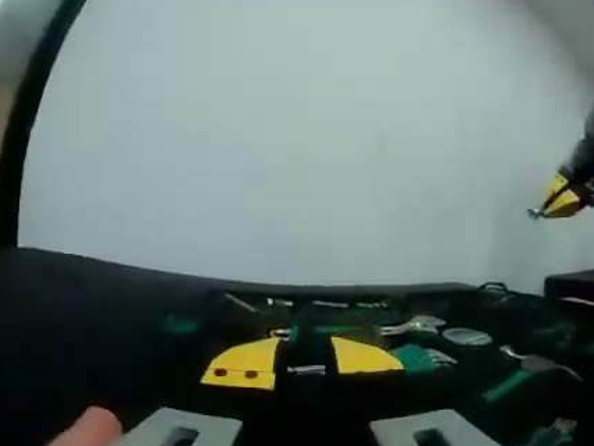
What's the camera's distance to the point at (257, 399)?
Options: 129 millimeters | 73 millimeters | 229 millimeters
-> 73 millimeters
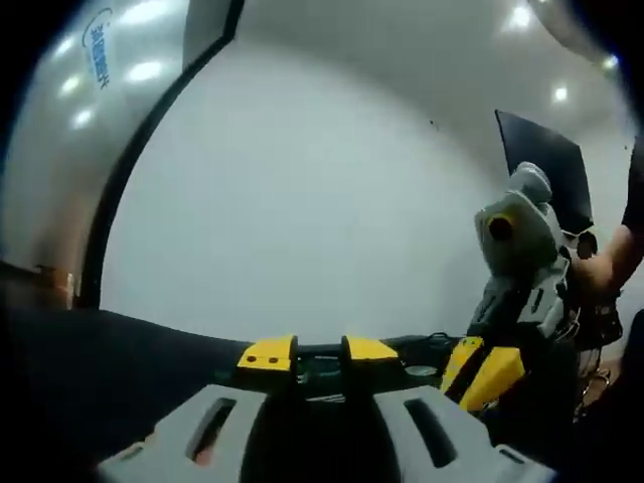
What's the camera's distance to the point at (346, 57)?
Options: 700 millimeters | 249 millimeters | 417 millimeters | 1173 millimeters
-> 1173 millimeters
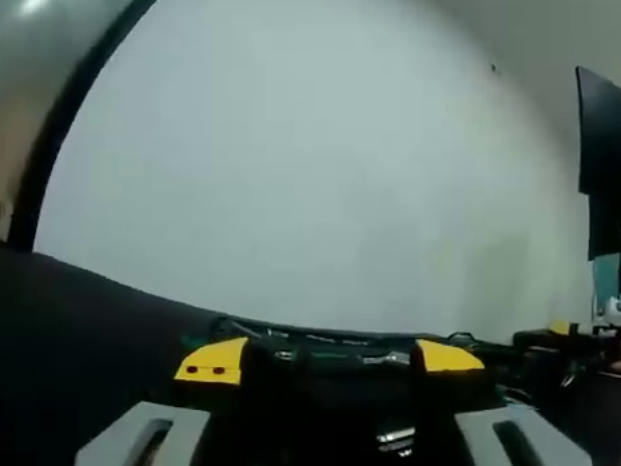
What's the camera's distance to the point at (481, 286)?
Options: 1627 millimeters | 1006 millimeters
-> 1006 millimeters
